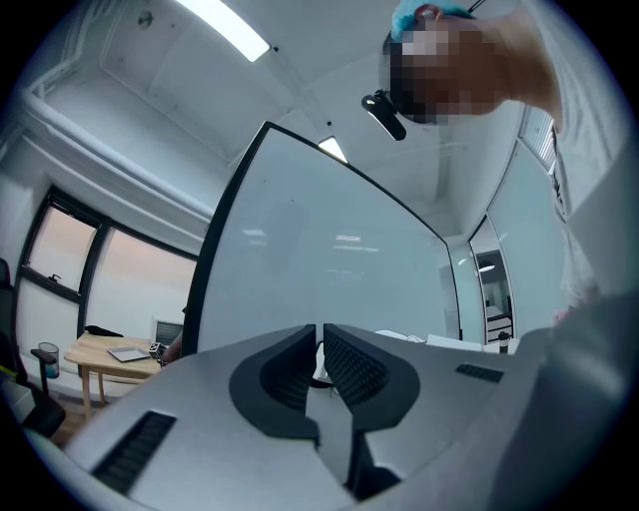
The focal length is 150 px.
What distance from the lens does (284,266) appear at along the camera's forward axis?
237 mm

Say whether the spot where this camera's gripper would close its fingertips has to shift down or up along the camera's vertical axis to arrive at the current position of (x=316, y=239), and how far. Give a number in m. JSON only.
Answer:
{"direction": "up", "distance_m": 0.083}

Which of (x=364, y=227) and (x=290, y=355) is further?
(x=364, y=227)

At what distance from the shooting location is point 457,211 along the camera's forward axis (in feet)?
7.372

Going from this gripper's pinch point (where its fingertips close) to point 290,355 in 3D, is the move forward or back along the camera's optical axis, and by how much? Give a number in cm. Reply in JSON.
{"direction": "back", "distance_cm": 4.0}

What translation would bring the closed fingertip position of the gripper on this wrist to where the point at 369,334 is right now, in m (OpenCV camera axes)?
(0.022, -0.005, -0.027)

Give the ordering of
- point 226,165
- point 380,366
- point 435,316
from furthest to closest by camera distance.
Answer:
point 226,165 > point 435,316 > point 380,366

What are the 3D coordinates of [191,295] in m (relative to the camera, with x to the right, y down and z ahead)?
(-0.162, 0.052, 0.153)

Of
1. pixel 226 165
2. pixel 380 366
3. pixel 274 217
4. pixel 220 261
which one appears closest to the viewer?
pixel 380 366

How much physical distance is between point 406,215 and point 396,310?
0.414m

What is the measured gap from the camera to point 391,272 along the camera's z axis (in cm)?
39.2

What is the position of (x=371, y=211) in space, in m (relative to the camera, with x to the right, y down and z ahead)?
(0.154, -0.129, 0.424)

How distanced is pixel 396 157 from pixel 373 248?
94.60 inches

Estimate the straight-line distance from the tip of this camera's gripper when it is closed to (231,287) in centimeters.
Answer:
15.0

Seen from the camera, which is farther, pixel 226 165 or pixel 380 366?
pixel 226 165

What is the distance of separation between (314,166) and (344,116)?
1932 millimetres

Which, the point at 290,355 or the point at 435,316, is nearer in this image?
the point at 290,355

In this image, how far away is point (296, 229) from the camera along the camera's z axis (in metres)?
0.269

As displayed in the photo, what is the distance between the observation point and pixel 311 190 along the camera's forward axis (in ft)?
1.039

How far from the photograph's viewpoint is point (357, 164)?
2.139 meters

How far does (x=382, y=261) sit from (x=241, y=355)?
382 mm

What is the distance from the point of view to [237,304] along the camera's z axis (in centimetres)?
18.5

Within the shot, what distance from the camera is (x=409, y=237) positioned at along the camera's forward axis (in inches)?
20.62

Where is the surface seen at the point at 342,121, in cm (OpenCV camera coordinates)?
(29.7, -171.7, 155.4)

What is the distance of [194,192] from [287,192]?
6.054 feet

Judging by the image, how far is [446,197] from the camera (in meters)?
2.519

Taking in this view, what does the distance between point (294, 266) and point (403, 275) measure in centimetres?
35.1
